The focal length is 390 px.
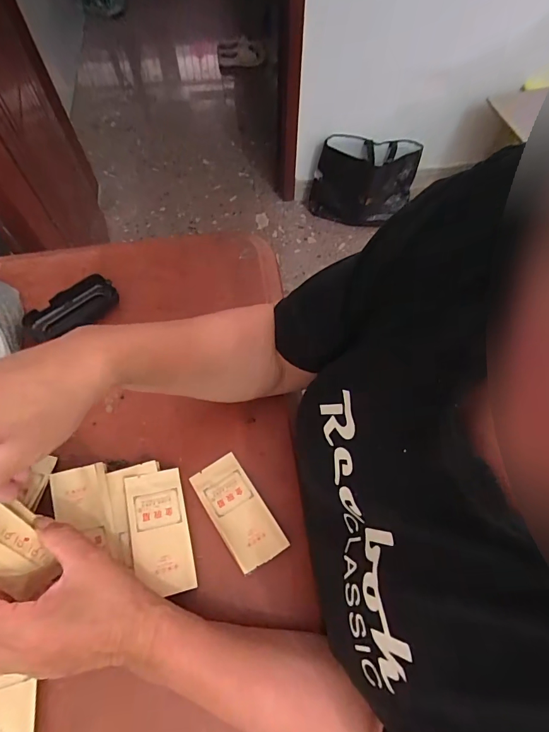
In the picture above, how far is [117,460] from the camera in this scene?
41.2 centimetres

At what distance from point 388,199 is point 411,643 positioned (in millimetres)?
1469

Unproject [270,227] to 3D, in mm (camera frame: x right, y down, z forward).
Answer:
(-16, -554, 1579)

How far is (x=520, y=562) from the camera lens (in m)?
0.17

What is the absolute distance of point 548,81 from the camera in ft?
4.07

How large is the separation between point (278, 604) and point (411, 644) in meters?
0.18

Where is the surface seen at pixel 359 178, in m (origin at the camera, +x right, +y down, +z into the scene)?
(0.286, -0.633, 1.331)

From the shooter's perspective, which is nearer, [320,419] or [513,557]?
[513,557]

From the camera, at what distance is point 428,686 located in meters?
0.20

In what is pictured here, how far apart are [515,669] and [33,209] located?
2.904 feet

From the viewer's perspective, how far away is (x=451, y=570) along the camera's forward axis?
0.641 ft

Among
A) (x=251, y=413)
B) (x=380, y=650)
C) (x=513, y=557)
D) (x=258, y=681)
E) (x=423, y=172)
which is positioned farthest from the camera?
(x=423, y=172)

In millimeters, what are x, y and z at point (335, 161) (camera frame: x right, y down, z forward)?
(206, -691, 1333)

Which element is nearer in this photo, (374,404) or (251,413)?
(374,404)

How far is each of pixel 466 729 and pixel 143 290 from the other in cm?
49.1

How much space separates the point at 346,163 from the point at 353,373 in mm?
1241

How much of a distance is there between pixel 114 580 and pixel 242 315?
23.9 centimetres

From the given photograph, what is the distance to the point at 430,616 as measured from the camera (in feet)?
0.66

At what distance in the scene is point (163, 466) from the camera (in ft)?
1.37

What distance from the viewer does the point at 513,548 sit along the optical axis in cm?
17.4

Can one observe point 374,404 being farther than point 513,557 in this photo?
Yes

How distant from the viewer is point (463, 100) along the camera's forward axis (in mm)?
1230

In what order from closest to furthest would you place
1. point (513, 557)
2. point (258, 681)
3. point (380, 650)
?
point (513, 557) < point (380, 650) < point (258, 681)
